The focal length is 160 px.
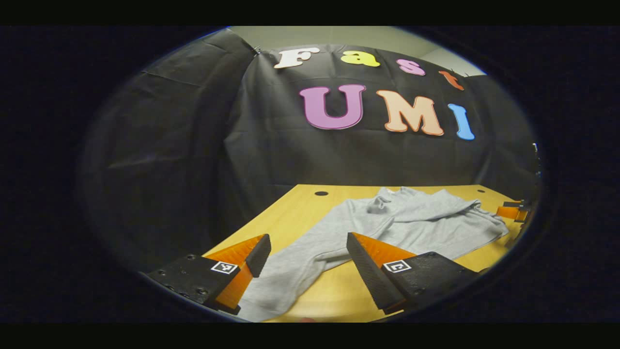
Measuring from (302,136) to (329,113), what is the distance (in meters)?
0.196

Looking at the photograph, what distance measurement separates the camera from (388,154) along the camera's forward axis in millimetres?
688

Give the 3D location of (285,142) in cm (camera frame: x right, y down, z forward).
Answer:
(-13.7, -21.5, 78.9)

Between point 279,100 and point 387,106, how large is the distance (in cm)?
57.2

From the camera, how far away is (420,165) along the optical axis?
67.2 centimetres

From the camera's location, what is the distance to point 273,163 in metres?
0.818

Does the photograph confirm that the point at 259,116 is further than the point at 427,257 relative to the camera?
Yes

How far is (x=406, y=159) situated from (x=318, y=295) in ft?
2.512

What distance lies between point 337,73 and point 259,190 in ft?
2.843

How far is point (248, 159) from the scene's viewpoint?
0.812 m

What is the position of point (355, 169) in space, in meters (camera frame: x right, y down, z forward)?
(0.222, -0.049, 0.744)

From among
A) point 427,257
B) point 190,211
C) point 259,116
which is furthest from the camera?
point 259,116

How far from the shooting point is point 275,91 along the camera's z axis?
732 millimetres

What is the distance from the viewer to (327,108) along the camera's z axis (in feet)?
2.329

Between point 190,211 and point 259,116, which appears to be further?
point 259,116

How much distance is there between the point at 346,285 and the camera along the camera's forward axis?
0.553 ft

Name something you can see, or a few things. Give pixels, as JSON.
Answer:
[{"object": "sweatshirt", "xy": [426, 218]}, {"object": "outstretched sleeve", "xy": [296, 262]}]

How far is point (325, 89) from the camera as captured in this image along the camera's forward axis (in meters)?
0.686
